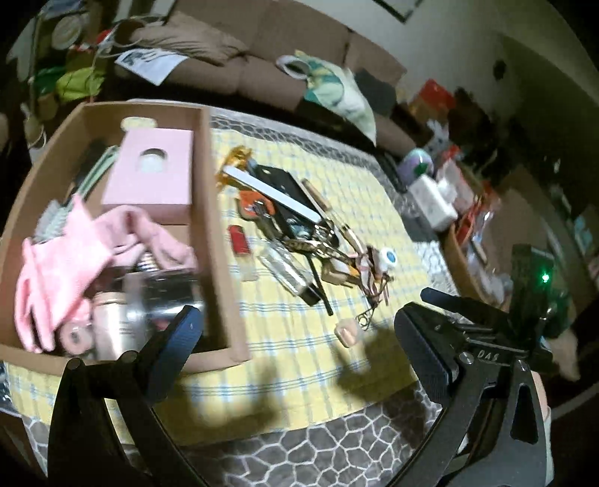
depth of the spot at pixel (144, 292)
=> 14.4 cm.
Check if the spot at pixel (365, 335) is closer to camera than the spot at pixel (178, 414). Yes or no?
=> no
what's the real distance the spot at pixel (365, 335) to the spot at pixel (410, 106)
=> Roughly 213.2 cm.
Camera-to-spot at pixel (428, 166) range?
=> Around 72.1 cm.
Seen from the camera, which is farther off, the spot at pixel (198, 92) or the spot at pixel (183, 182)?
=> the spot at pixel (198, 92)
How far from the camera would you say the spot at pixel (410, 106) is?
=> It's roughly 165.6 cm from the lens.
